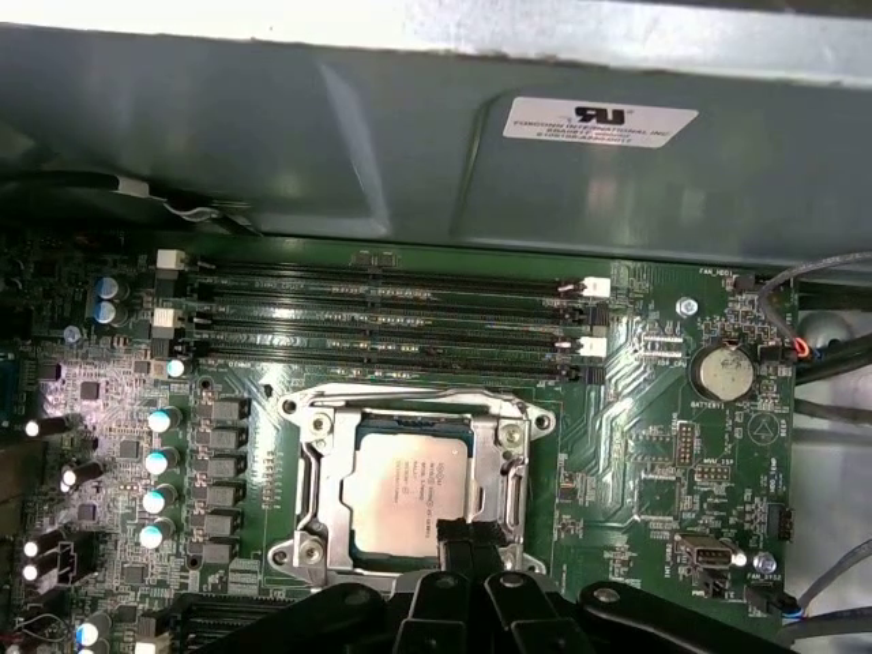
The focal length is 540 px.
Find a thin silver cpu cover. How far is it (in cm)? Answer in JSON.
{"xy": [398, 459], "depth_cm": 19.2}
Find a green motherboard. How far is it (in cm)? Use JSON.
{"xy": [668, 448], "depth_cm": 20.2}
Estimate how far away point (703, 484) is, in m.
0.202
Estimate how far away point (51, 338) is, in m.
0.199
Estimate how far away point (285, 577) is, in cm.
19.8
